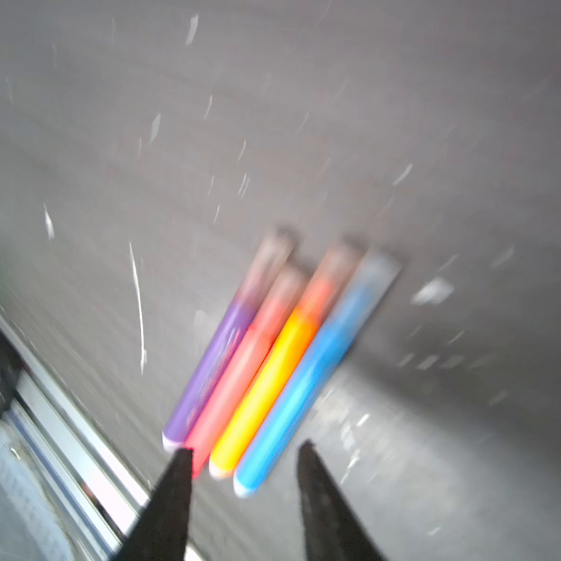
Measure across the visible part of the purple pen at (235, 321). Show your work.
Actual size ≈ 13.7 cm
Opposite edges: (165, 449), (284, 233)
Size in the image = sqrt((284 - 165)^2 + (449 - 233)^2) = 247 px
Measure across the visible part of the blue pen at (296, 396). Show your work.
Actual size ≈ 13.6 cm
Opposite edges: (235, 492), (386, 256)
Size in the image = sqrt((386 - 235)^2 + (492 - 256)^2) = 280 px
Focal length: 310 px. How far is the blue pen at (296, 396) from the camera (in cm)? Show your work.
Distance = focal length * actual size / size in the image = 310 * 13.6 / 280 = 15.1 cm
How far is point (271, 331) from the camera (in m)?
0.157
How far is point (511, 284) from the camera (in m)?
0.121
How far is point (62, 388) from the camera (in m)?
0.255
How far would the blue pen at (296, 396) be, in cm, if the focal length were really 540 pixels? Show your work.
Distance = focal length * actual size / size in the image = 540 * 13.6 / 280 = 26.2 cm
